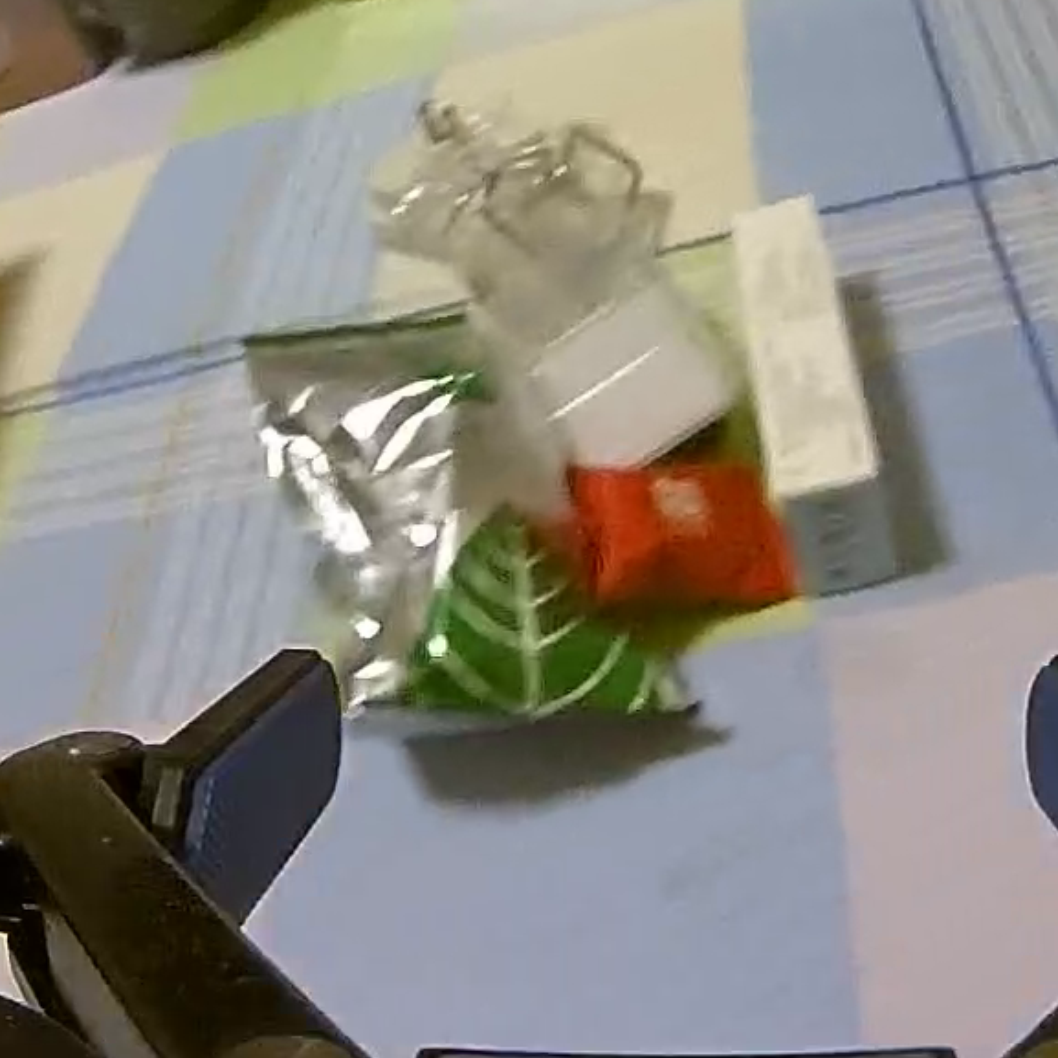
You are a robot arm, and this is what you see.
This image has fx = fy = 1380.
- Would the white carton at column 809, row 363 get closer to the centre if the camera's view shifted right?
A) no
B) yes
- B
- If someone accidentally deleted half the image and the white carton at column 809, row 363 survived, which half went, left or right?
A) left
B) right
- A
